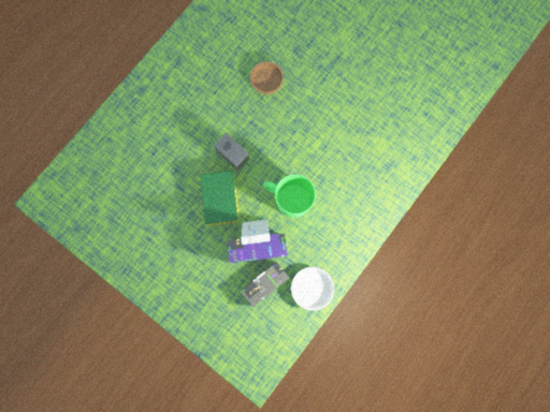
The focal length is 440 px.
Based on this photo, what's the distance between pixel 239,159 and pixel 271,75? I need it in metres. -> 0.208 metres
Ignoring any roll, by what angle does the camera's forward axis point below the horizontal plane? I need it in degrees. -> 82°
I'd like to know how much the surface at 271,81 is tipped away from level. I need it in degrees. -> 0°
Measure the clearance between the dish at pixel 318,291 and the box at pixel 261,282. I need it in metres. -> 0.009 metres
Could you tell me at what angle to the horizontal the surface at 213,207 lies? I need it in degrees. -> 0°
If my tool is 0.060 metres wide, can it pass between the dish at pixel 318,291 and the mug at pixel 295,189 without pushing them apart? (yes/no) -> yes
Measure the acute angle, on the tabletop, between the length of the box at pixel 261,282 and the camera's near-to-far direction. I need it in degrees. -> 50°
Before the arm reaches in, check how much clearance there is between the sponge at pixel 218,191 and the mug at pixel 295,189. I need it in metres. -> 0.056 metres
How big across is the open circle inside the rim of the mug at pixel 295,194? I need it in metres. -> 0.072 metres
